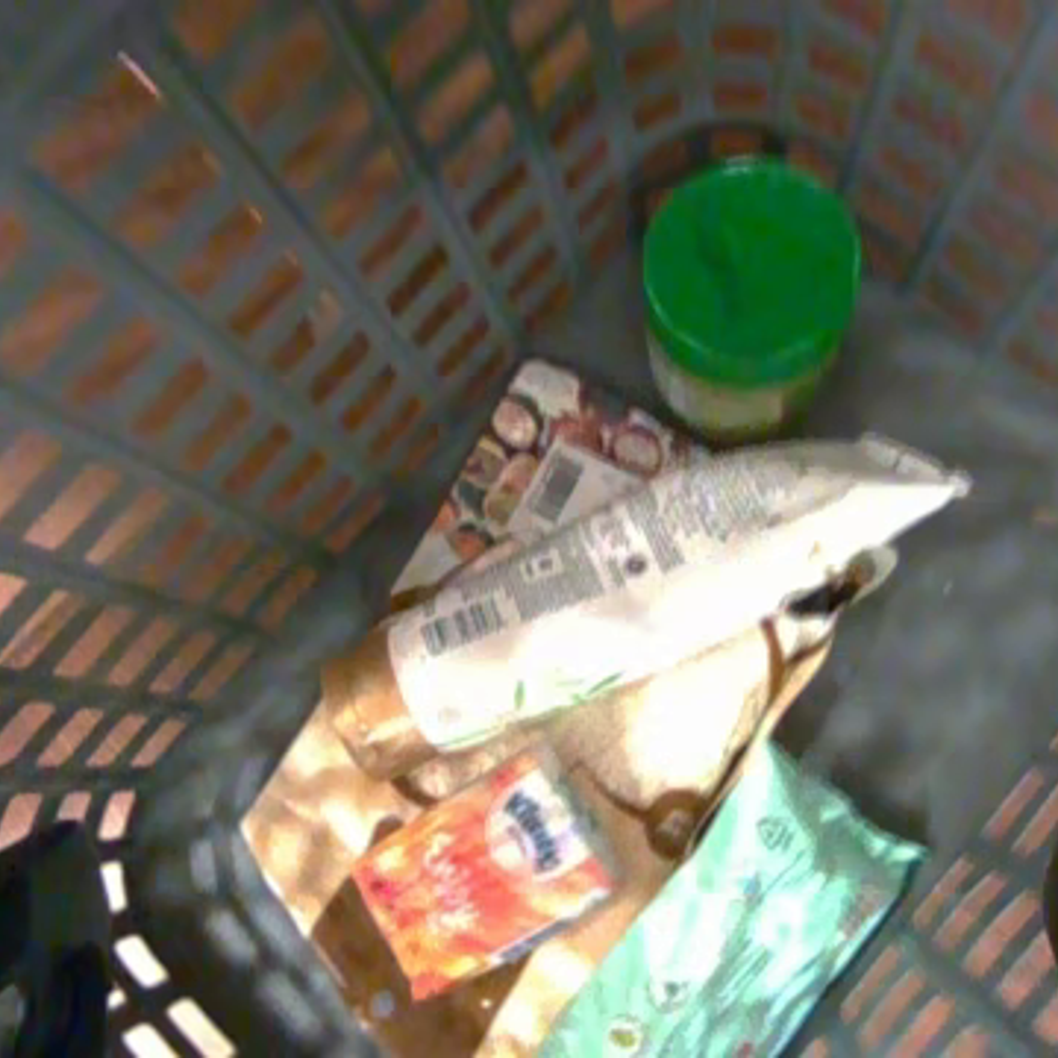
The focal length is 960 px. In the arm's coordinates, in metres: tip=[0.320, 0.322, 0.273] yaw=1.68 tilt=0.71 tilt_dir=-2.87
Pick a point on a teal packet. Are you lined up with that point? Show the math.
Teal packet: pixel (706, 985)
Where the gripper would land if lowered vertically: (671, 795)
Offset right in the image ≈ 0.010 m
Offset up in the image ≈ -0.051 m
Image right, in the arm's axes = (cos(yaw), sin(yaw)) = (cos(1.68), sin(1.68)) = (-0.109, 0.994)
Image up, in the arm's axes = (-sin(yaw), cos(yaw)) = (-0.994, -0.109)
Move = offset right * image right + offset up * image up = 0.010 * (-0.109, 0.994) + (-0.051) * (-0.994, -0.109) = (0.050, 0.015) m
New position = tip + move = (0.320, 0.322) + (0.050, 0.015) = (0.370, 0.337) m
Length of the move = sqrt(0.050^2 + 0.015^2) = 0.052 m
Lined up (within 0.02 m)? 0.052 >= 0.02, so no
